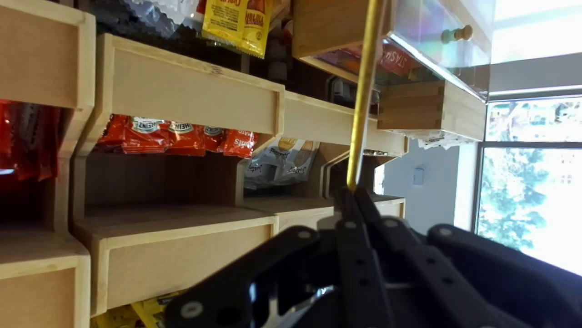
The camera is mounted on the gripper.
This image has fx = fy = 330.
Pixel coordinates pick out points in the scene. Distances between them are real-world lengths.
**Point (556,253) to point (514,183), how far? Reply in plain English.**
The distance separating point (556,253) and point (514,183) is roughly 0.485 m.

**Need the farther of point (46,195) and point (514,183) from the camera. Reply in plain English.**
For point (46,195) versus point (514,183), the deeper object is point (514,183).

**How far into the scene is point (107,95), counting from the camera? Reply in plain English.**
Point (107,95) appears at a camera distance of 0.211 m.

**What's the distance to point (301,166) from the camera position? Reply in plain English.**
From the lens, point (301,166) is about 0.481 m away.

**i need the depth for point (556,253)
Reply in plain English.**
Point (556,253) is at a depth of 2.058 m.

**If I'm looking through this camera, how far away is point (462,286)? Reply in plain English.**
Looking through the camera, point (462,286) is about 0.086 m away.

